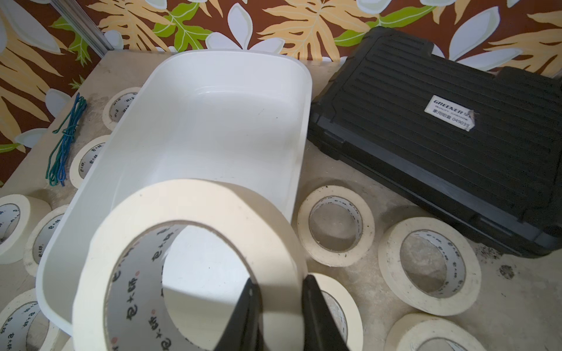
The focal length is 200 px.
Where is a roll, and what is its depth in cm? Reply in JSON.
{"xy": [330, 194], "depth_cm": 31.9}
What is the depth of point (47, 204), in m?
0.404
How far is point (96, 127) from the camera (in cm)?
47.9
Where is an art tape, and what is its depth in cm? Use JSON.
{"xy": [120, 313], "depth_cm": 10.2}
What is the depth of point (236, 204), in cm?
8.7
